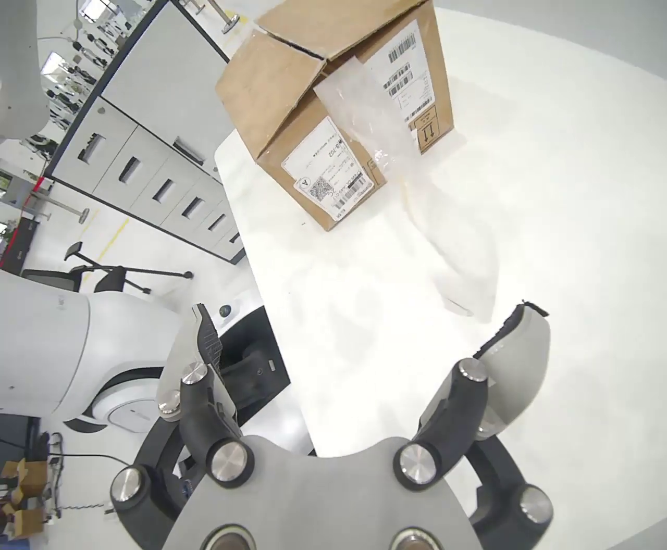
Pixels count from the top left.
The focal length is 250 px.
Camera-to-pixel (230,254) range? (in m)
1.364 m
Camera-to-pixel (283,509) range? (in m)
0.055 m
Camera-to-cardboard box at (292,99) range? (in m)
0.268 m
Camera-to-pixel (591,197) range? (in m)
0.243 m
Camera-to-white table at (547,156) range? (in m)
0.275 m
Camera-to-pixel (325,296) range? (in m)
0.372 m
